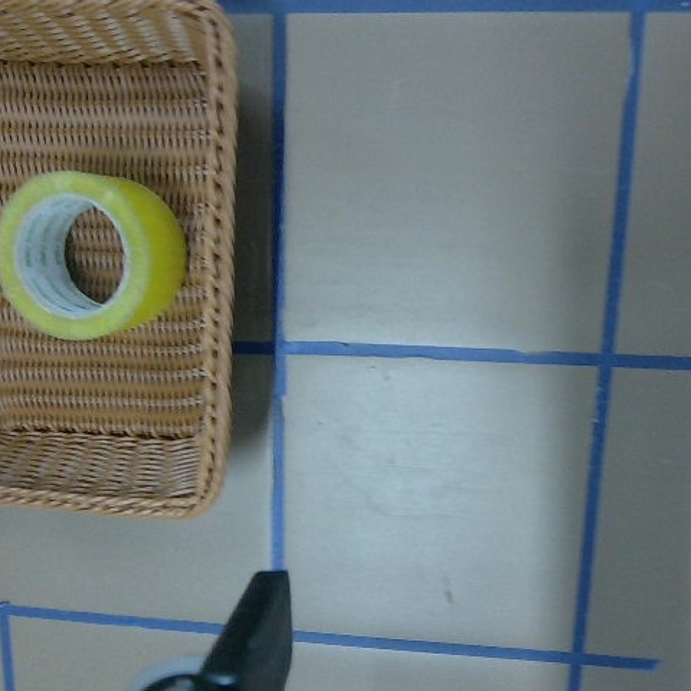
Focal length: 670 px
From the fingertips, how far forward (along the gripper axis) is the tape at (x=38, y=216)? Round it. ~30 centimeters
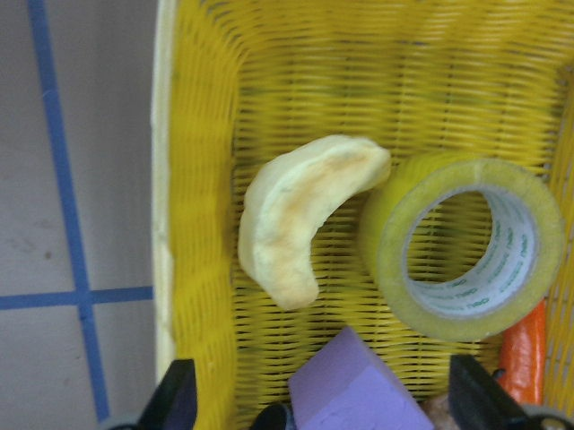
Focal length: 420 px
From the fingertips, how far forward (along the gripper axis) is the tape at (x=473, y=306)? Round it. ~10 centimeters
